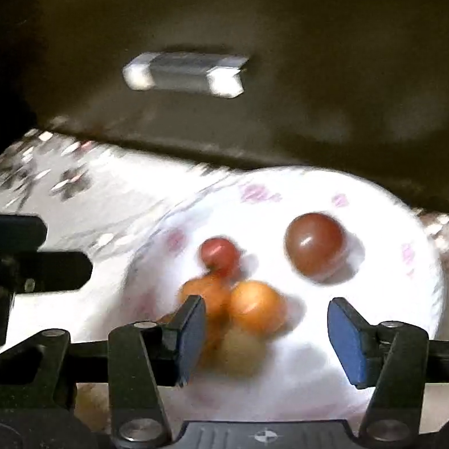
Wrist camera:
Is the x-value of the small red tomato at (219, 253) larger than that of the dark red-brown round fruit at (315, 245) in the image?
No
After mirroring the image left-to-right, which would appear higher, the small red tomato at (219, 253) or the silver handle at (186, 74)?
The silver handle
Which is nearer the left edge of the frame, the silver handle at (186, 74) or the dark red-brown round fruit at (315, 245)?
The silver handle
